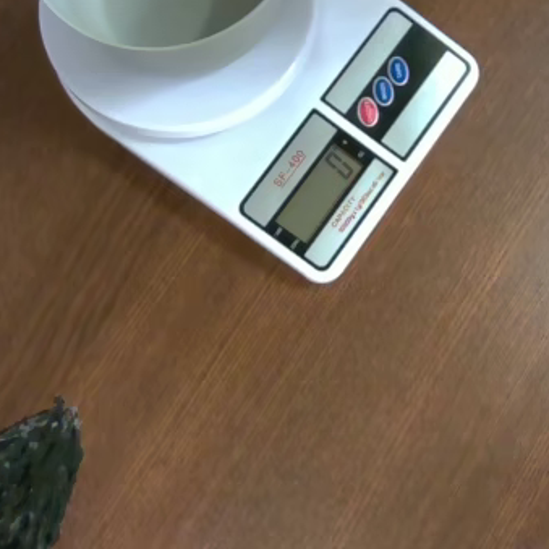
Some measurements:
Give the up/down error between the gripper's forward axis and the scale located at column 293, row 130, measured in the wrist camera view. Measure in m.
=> About 0.011 metres up.
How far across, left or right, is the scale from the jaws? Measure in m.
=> Probably 0.020 metres to the left.
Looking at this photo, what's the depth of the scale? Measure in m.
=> 0.277 metres or so.
